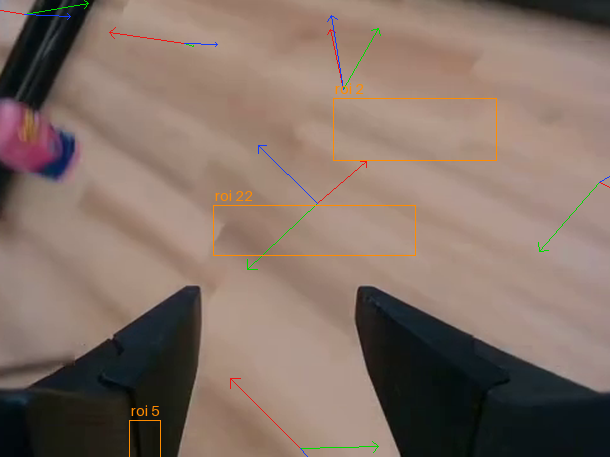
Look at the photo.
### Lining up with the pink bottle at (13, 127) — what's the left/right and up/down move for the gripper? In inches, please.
Left 6.2 inches, then up 1.0 inches.

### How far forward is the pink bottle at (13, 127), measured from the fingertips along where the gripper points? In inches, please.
6.7 inches.

